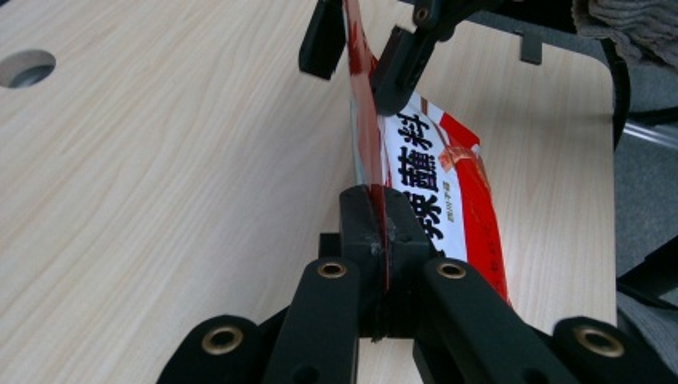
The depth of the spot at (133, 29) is 0.335 m.
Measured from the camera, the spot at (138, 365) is 0.203 m away.
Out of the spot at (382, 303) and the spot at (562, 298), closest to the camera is the spot at (382, 303).
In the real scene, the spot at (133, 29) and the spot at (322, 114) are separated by 0.209 m, point to point.
